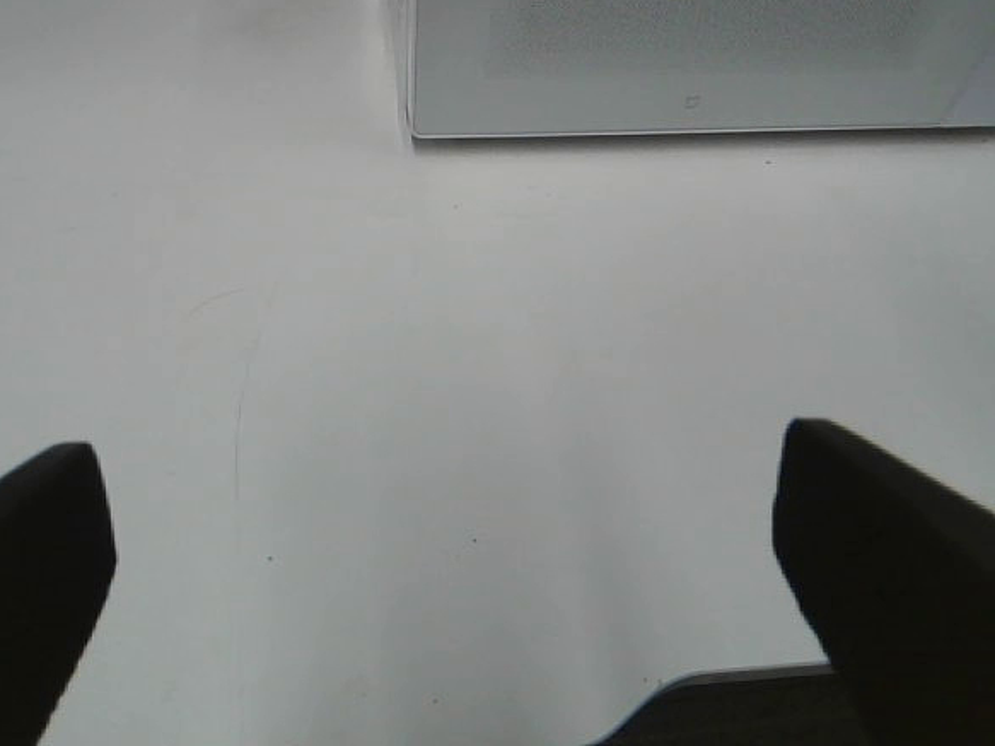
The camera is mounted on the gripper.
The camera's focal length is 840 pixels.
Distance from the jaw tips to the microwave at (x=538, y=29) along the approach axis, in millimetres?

Close to 405 millimetres.

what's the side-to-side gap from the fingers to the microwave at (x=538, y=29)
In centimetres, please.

5.9 centimetres right or so.

